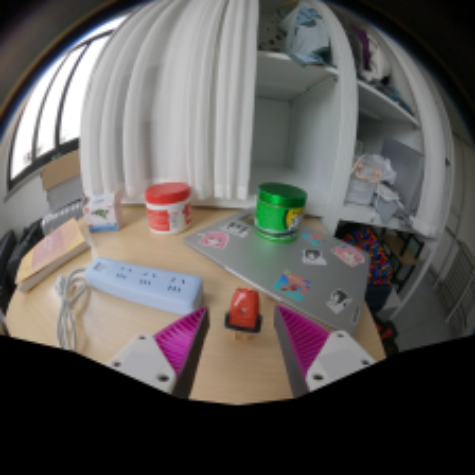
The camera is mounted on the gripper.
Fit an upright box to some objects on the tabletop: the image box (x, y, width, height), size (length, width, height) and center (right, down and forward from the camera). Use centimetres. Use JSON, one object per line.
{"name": "light blue power strip", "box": [85, 259, 119, 55], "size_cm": [18.5, 4.4, 3.3], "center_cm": [-13.4, 6.7, 21.8]}

